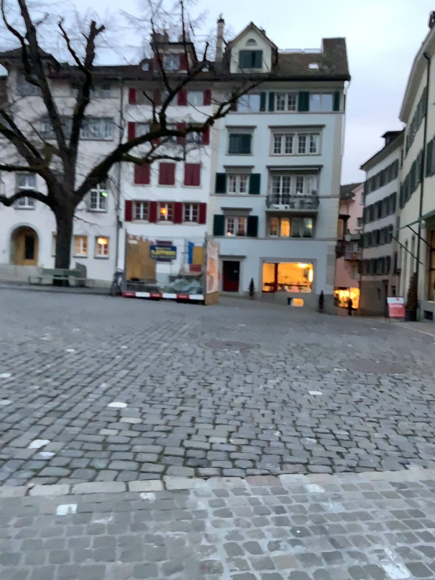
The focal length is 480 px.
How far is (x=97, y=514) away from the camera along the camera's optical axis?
2.40 metres

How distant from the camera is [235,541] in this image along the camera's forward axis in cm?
222

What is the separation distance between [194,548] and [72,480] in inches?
37.7

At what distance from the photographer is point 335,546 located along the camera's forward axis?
2.23 meters

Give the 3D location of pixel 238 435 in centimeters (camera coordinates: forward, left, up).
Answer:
(371, -16, -116)

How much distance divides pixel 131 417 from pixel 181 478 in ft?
3.95

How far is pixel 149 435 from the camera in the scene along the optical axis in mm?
3611

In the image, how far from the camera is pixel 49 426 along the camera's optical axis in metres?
3.68

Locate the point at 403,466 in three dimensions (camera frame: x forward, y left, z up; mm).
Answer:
(3238, -1247, -1223)

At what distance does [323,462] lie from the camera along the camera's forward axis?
10.7 feet

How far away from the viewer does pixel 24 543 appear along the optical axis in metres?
2.11

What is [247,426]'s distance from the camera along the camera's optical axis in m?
3.94

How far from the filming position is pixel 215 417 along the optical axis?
413cm

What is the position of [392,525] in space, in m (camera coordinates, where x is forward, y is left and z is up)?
(2.44, -0.88, -1.22)
